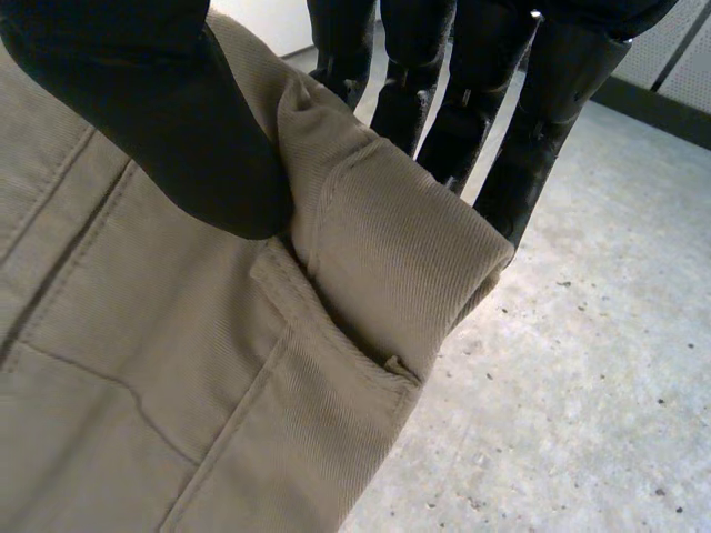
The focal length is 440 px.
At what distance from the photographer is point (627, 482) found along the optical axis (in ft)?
1.684

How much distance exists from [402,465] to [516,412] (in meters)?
0.164

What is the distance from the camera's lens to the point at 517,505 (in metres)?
0.475

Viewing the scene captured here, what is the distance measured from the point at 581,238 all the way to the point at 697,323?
0.220 meters

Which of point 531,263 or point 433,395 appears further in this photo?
point 531,263

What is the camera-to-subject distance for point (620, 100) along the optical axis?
116.5 cm

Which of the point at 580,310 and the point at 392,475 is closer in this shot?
the point at 392,475

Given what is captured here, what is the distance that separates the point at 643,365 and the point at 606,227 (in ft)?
0.991

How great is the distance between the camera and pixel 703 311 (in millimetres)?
707

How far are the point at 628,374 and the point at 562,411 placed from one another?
0.431 feet

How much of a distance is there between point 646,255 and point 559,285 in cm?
21.3

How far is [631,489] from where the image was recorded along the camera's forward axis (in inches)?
20.05

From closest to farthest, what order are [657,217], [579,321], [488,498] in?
1. [488,498]
2. [579,321]
3. [657,217]

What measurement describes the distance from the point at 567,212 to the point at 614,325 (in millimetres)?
263

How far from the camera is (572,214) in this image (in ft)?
2.758

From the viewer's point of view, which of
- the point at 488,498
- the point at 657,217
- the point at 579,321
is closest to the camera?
the point at 488,498

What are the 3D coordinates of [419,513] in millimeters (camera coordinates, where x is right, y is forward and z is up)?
(72, 461, -266)

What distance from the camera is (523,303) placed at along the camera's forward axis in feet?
2.214

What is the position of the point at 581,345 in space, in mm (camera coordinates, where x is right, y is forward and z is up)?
(336, 636, -121)

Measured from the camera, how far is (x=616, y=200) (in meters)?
0.888

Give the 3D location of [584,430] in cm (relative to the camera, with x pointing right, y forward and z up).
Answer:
(29.6, 55.0, -21.2)

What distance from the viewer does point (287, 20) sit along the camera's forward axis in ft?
3.511

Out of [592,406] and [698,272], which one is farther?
[698,272]
